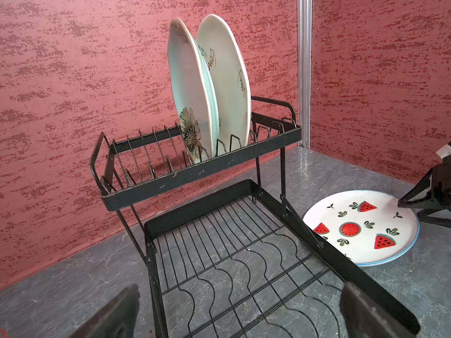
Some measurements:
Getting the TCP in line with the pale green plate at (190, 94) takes 77mm to the left and 54mm up.
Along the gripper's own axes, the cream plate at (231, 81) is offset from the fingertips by 7mm to the left, 74mm up and 262mm forward.
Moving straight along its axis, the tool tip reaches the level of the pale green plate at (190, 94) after 303mm.
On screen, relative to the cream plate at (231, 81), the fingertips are lower.
